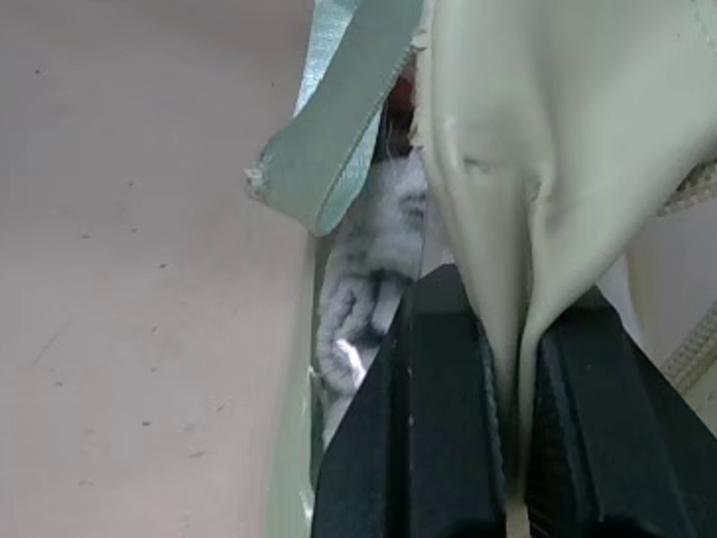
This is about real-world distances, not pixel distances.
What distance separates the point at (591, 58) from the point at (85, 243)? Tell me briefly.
That's roughly 16.7 centimetres.

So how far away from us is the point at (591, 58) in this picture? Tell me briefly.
That's 8.3 centimetres.

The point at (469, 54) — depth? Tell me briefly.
Depth: 7.8 centimetres.

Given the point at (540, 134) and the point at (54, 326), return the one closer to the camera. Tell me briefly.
It's the point at (540, 134).

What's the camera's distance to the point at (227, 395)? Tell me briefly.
Roughly 19.9 centimetres.

